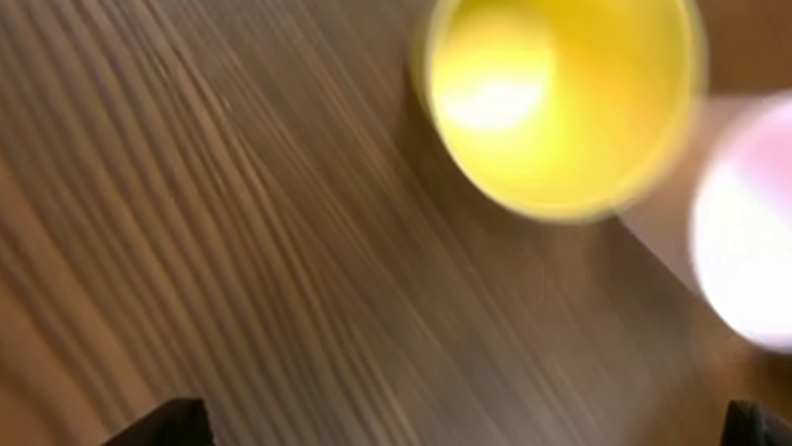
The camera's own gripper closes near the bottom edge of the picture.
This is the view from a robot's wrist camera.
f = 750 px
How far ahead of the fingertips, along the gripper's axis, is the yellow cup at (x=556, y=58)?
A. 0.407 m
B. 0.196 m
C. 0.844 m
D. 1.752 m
B.
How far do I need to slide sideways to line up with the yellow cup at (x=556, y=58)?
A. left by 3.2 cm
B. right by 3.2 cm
B.
